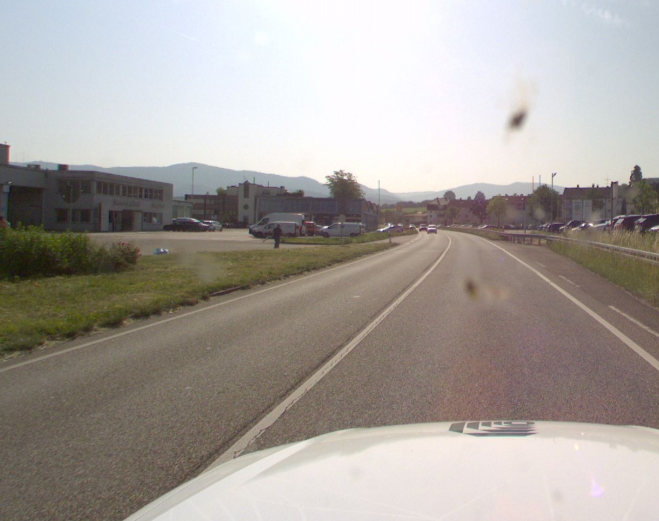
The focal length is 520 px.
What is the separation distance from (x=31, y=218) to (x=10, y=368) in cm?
6641

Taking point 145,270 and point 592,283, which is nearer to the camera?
point 592,283

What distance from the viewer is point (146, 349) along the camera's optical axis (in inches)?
318

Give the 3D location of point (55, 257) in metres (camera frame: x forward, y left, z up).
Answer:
(15.91, 6.45, 0.15)

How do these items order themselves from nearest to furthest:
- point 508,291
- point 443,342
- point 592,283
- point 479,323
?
point 443,342 → point 479,323 → point 508,291 → point 592,283

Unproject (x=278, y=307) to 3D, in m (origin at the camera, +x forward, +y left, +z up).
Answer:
(11.23, 0.81, -0.90)

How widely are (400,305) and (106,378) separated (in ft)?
17.4

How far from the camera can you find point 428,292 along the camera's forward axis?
39.5ft

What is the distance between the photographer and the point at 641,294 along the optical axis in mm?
9630

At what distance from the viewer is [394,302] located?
10.7 m

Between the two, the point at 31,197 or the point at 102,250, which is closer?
the point at 102,250

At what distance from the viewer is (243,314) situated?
10.8 metres

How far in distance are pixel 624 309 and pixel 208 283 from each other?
9.58 meters

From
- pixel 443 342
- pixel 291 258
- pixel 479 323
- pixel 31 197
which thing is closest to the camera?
pixel 443 342

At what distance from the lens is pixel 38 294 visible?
13.0 m

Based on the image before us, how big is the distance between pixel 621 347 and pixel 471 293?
222 inches

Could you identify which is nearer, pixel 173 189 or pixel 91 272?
pixel 91 272

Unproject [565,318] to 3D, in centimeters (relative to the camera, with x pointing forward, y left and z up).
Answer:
(786, -379, -97)

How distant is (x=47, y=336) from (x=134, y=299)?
9.32 ft

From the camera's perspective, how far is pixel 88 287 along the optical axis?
13641 millimetres

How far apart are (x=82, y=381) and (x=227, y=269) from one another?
38.3ft

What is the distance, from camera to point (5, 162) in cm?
6248

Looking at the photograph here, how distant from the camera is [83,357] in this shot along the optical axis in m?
7.88
